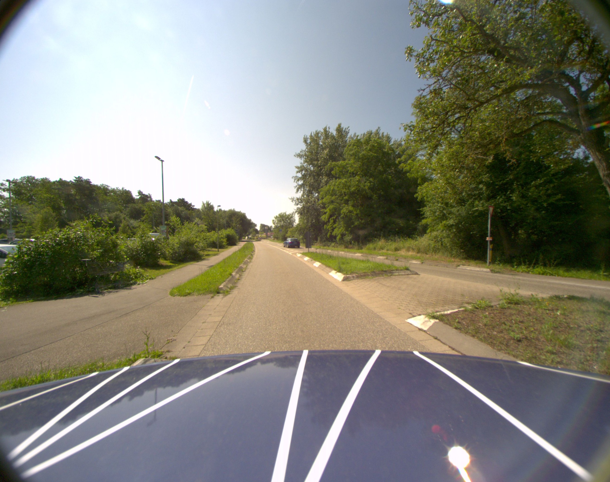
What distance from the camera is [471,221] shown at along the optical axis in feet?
37.3

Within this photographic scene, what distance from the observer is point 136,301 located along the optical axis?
6.39m

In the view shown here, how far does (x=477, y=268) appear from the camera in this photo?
10.5 metres

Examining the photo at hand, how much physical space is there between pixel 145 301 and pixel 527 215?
1573 cm

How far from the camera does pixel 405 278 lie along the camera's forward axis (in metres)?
8.06

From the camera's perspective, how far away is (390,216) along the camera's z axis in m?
27.3

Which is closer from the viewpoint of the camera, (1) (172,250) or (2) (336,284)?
(2) (336,284)

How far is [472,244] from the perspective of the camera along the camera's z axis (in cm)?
1431

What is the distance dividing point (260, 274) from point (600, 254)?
16.1 metres

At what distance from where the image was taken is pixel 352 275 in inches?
315

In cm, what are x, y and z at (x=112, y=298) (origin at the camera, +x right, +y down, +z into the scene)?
(-622, 176, 688)

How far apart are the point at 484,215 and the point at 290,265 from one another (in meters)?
10.6

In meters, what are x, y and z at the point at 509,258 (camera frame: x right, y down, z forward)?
(11.37, 0.87, 11.99)

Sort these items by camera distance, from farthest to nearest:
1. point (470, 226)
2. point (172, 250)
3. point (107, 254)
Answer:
point (172, 250) → point (470, 226) → point (107, 254)

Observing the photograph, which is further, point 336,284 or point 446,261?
point 446,261

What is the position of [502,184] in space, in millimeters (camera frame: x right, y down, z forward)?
(10320, -3112, 11275)

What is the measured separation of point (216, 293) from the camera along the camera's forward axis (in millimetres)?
6288

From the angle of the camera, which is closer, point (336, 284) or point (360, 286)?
point (360, 286)

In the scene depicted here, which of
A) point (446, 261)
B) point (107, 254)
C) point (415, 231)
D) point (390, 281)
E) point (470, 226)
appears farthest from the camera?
point (415, 231)

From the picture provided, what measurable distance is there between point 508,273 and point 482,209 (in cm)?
329

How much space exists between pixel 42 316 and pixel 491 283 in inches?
514

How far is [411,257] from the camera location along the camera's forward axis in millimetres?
15200

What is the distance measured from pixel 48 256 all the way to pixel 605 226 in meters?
21.0
